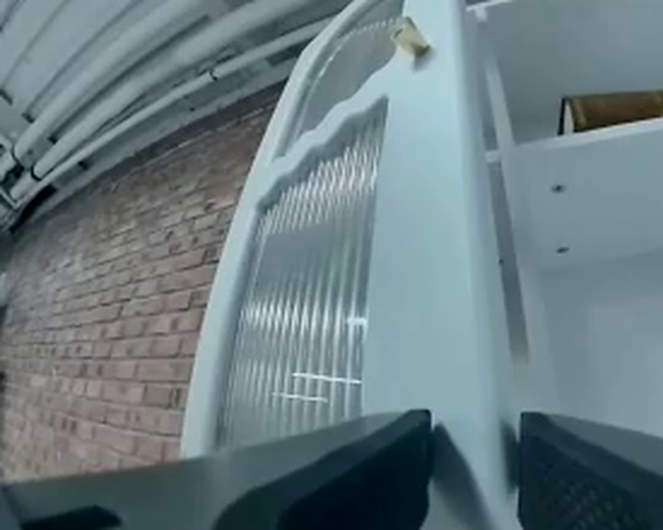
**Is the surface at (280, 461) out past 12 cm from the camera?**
Nope

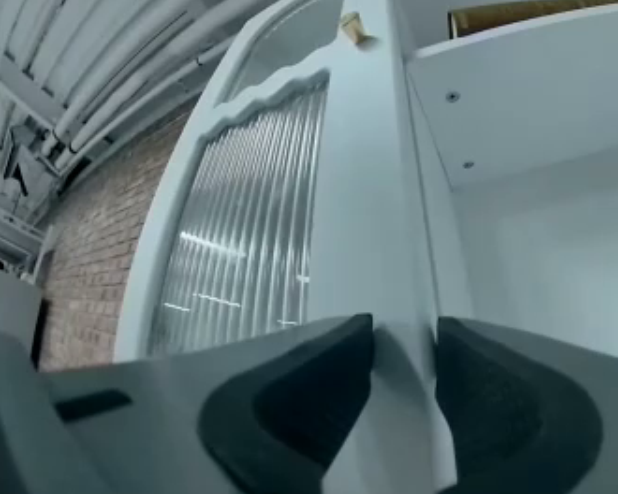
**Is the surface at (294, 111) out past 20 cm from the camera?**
Yep

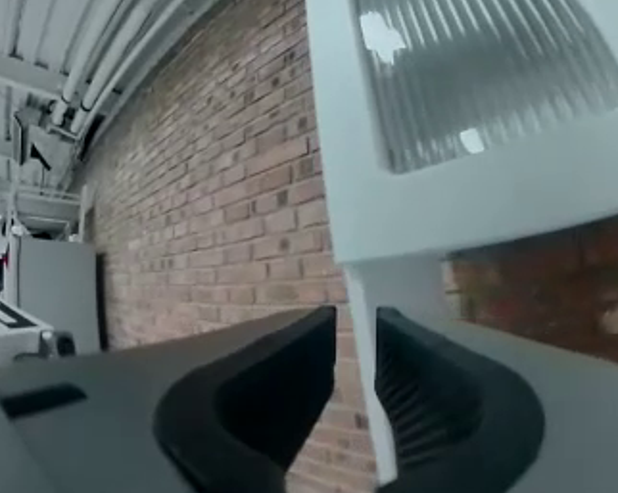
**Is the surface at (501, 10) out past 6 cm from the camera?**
Yep

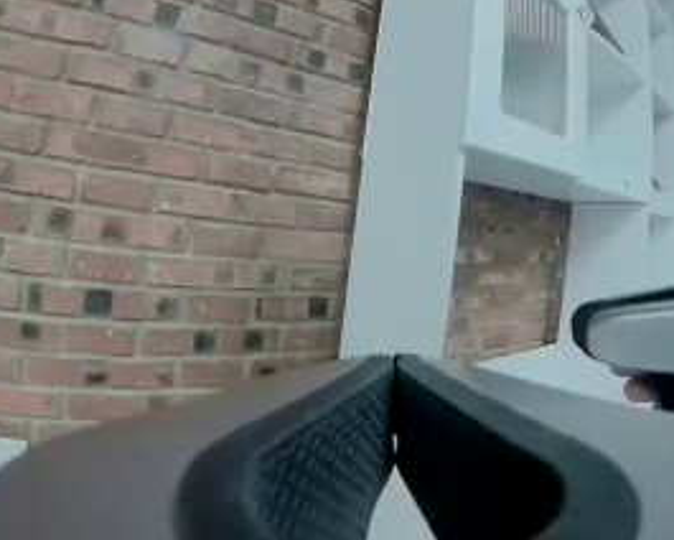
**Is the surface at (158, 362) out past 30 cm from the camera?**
Yep

